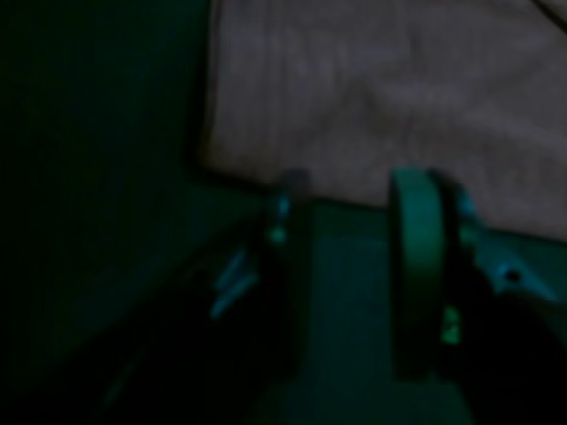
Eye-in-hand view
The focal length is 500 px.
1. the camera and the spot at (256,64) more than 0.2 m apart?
No.
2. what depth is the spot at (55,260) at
14.9 cm.
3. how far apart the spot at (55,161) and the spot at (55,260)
2.8 cm.
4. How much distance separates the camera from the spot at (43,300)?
14.6 cm.
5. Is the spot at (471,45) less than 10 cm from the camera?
No.
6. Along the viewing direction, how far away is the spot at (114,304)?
15.0 cm.
